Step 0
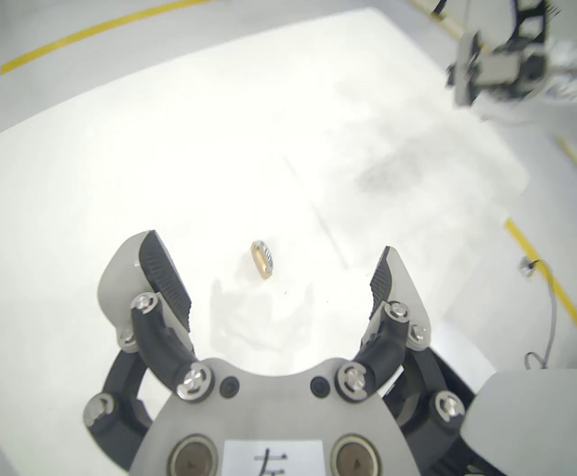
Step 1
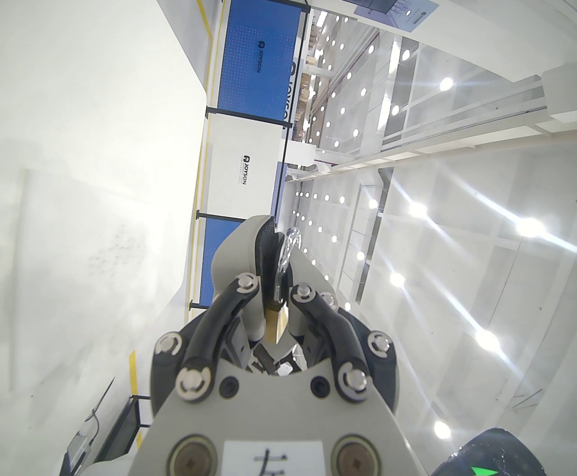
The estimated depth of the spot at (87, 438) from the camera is 47 in.
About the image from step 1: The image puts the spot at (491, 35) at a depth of 89 in.
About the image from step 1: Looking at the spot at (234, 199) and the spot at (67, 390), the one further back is the spot at (234, 199).
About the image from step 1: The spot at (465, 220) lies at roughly 243 in from the camera.
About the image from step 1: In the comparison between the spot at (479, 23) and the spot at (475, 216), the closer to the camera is the spot at (479, 23).
